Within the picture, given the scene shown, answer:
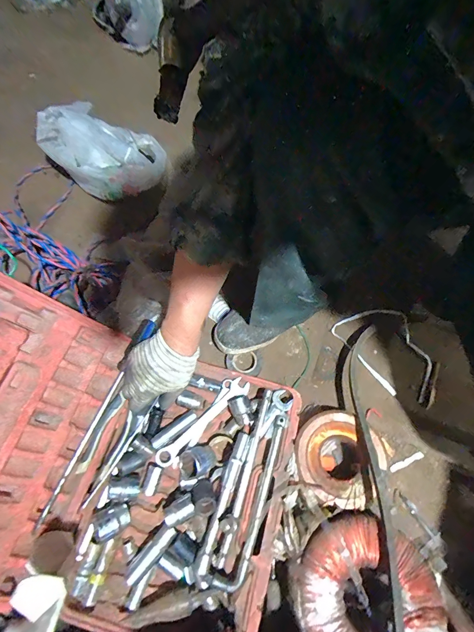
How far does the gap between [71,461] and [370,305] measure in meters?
0.585

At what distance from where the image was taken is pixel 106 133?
743 mm

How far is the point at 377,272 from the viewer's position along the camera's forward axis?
62.1 cm

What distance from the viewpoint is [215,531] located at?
1.453 feet

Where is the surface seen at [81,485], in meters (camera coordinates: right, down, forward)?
(-0.232, 0.254, 0.471)

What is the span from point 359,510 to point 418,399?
23.6 centimetres

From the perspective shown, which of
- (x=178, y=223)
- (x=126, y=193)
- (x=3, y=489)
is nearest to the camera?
(x=178, y=223)

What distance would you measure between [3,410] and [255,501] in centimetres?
38.6

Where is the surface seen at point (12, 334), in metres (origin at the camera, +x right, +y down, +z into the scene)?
(-0.318, 0.026, 0.445)

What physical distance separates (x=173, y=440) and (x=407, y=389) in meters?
0.426

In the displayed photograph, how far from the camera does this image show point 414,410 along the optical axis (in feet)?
1.842

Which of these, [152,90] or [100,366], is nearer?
[100,366]

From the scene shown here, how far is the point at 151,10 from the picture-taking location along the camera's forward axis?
1.002 m

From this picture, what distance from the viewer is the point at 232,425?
1.695 feet

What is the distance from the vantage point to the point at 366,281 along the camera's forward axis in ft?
2.043

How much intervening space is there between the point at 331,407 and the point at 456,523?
0.829ft

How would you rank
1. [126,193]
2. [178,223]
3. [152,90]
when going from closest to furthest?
[178,223], [126,193], [152,90]

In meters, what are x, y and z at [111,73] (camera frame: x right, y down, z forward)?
(-0.425, -0.817, 1.064)

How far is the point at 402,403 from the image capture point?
1.872 feet

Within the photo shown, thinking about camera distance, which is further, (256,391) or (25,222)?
(25,222)

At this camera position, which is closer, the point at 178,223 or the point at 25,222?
the point at 178,223

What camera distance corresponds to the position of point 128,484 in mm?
473

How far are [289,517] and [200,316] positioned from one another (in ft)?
1.023
